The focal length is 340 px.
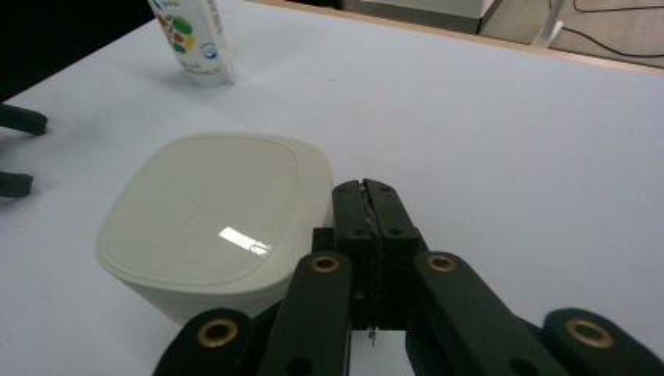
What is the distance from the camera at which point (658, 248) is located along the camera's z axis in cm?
21.6

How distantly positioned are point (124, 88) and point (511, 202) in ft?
1.407

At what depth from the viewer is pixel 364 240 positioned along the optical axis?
3.22 inches

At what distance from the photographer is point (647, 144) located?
267 mm

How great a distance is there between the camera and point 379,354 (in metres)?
0.195

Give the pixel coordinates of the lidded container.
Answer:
[215, 227]

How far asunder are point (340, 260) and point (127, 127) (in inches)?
14.27

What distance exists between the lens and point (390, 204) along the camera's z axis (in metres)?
0.097

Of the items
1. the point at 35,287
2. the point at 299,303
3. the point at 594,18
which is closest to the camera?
the point at 299,303

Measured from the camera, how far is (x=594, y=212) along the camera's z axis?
0.236m

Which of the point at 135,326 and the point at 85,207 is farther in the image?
the point at 85,207

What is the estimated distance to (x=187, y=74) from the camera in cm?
38.1

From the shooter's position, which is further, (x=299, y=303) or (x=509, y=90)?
(x=509, y=90)

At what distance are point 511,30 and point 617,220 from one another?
64.50 inches

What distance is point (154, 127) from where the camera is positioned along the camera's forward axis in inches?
13.74

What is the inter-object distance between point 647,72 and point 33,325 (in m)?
0.547

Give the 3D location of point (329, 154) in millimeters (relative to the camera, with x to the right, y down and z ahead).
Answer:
(-1, -30, 298)

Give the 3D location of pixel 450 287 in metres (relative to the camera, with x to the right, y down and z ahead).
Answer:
(0.023, 0.019, 0.065)
